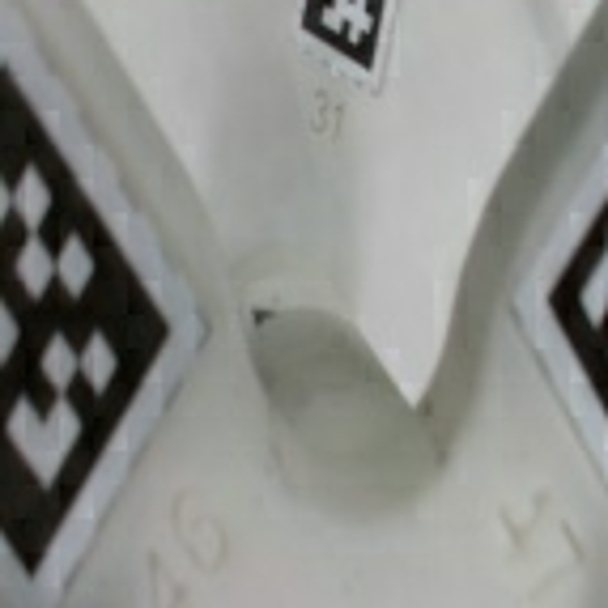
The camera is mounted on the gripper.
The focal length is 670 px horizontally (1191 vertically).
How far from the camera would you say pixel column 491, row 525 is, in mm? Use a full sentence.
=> Pixel column 491, row 525 has a depth from the camera of 66mm.
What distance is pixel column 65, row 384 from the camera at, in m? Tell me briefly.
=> The camera is separated from pixel column 65, row 384 by 0.061m.
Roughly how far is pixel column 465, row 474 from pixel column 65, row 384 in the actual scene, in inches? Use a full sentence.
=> Going straight from pixel column 465, row 474 to pixel column 65, row 384 covers 1.5in.
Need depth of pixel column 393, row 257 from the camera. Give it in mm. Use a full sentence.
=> Along the camera's viewing axis, pixel column 393, row 257 is 182mm out.
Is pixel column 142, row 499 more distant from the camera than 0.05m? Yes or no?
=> Yes.
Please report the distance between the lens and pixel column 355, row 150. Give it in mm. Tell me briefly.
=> The depth of pixel column 355, row 150 is 178mm.
